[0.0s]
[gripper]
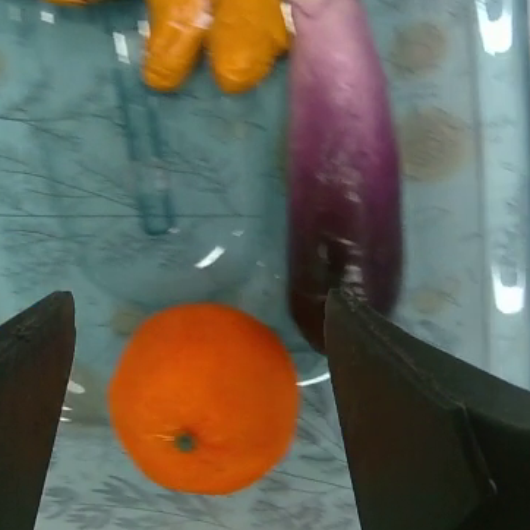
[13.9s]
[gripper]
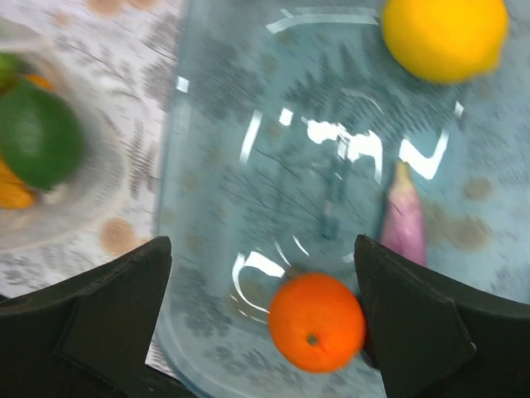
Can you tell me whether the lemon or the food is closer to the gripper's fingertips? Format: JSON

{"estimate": "food"}

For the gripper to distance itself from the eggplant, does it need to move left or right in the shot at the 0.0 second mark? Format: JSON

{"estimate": "left"}

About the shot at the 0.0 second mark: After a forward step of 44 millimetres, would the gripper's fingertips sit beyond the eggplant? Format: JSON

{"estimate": false}

